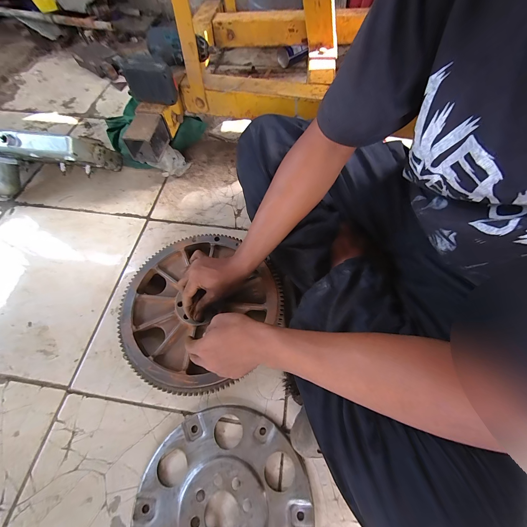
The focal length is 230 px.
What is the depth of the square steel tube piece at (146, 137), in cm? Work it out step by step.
Edge pixels: (146, 112), (146, 163)
Actual size ~ 12.4 cm
Apparent size = 163 - 112 = 51 px
Depth = focal length * actual size / apparent size = 230 * 12.4 / 51 = 55.9 cm
